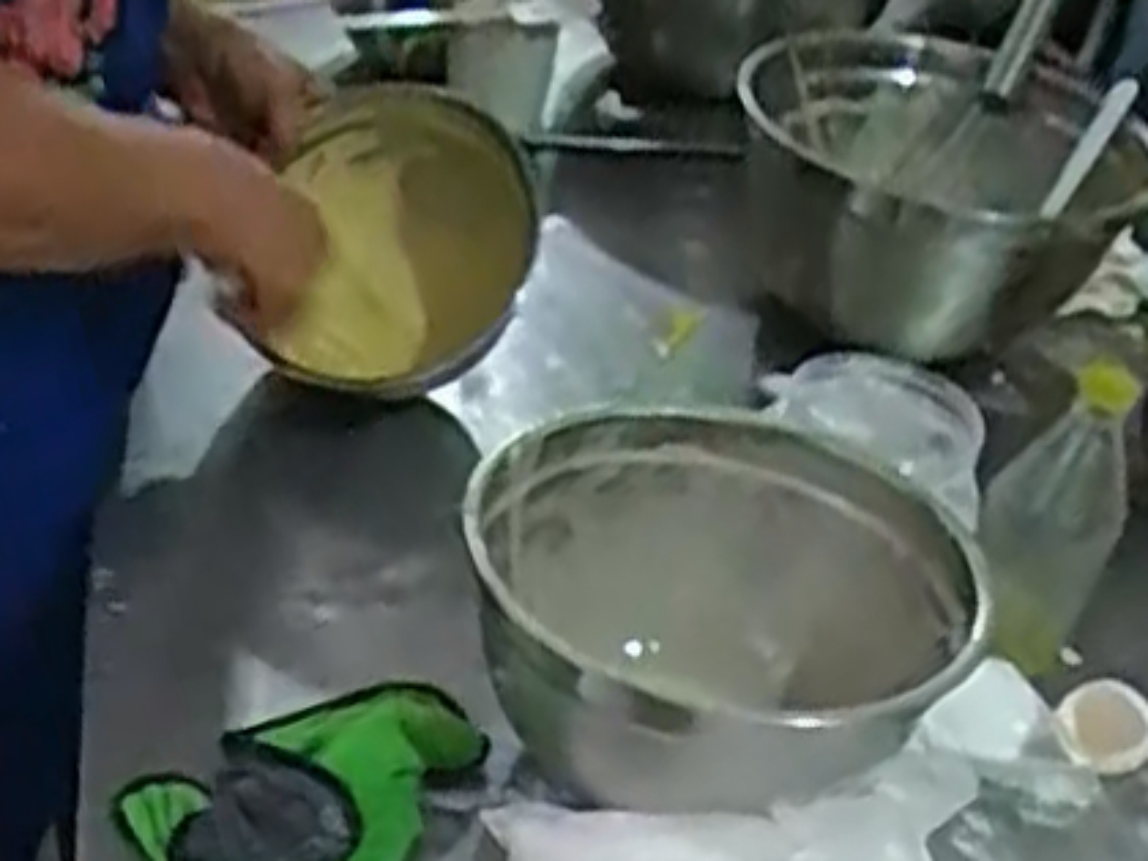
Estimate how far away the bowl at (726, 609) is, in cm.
80.6
